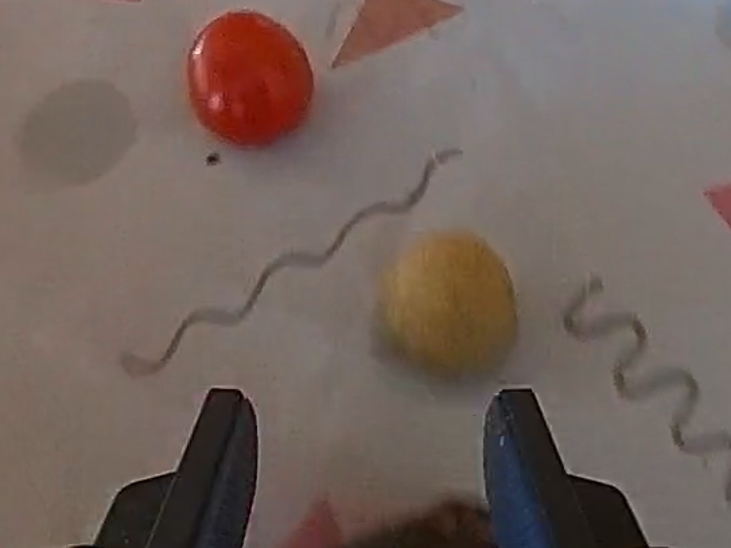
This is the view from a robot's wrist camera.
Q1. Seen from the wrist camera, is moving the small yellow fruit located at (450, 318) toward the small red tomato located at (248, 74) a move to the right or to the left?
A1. left

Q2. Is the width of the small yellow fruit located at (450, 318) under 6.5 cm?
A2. Yes

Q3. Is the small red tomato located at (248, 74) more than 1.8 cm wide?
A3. Yes

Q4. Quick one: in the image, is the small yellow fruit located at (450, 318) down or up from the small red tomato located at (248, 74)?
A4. down

